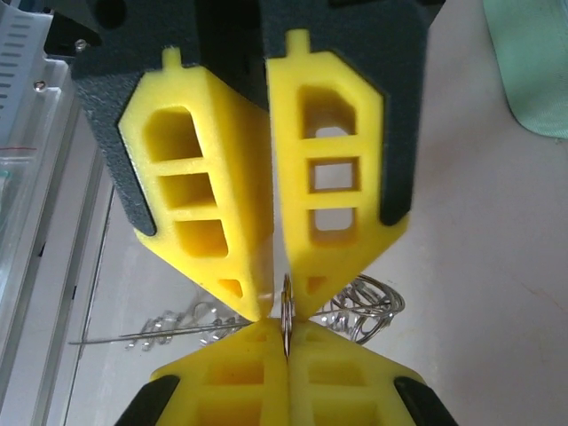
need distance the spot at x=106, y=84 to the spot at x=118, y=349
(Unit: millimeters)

It comes to 233 mm.

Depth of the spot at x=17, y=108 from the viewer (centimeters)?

I'd say 29.5 cm.

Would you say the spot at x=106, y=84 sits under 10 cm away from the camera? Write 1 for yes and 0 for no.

1

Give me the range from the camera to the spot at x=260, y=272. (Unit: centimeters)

Close to 8.7 cm.

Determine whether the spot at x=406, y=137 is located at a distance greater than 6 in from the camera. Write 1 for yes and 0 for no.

0

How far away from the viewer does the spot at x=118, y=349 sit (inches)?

About 9.6 in from the camera.

